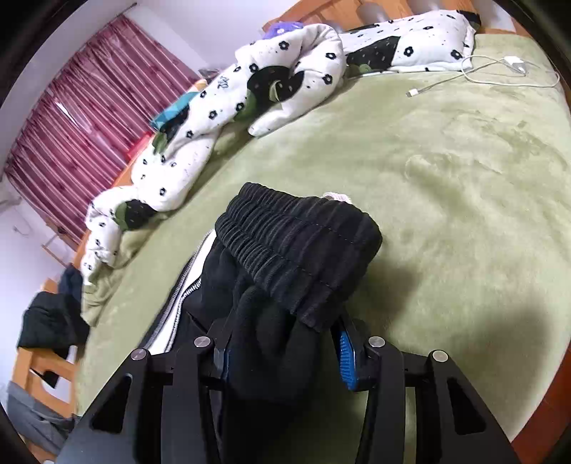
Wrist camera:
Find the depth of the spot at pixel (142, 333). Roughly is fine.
31 centimeters.
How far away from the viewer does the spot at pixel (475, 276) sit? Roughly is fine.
9 centimeters.
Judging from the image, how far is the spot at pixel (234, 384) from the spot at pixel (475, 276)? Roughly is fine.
14 centimeters.
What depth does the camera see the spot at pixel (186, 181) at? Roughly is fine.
55 centimeters.
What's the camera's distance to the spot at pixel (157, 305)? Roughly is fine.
33 centimeters.
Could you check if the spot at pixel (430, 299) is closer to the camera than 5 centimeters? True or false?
False.
